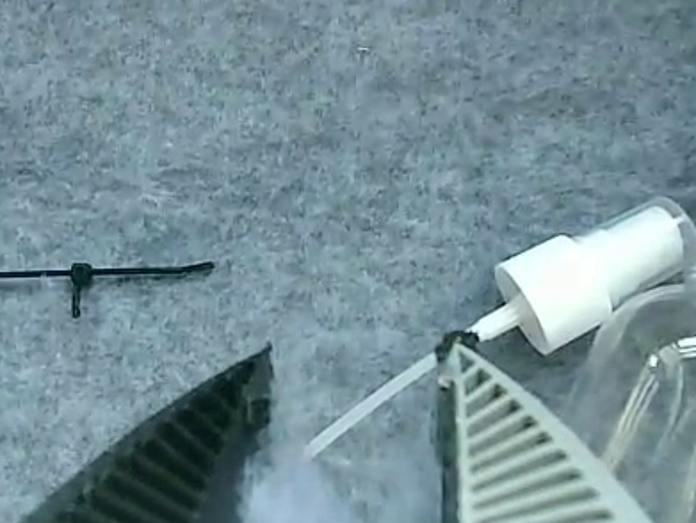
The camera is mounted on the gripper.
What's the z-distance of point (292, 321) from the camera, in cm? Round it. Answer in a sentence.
The estimated depth of point (292, 321) from the camera is 20 cm.

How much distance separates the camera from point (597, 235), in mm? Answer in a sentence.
From the viewpoint of this photo, point (597, 235) is 181 mm away.

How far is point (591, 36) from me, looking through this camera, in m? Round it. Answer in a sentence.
Point (591, 36) appears at a camera distance of 0.20 m.

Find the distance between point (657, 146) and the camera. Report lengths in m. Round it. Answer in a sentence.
Seen from the camera, point (657, 146) lies at a depth of 0.20 m.

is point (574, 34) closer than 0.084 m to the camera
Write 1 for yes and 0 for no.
0

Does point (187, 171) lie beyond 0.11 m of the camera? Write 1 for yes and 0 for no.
1

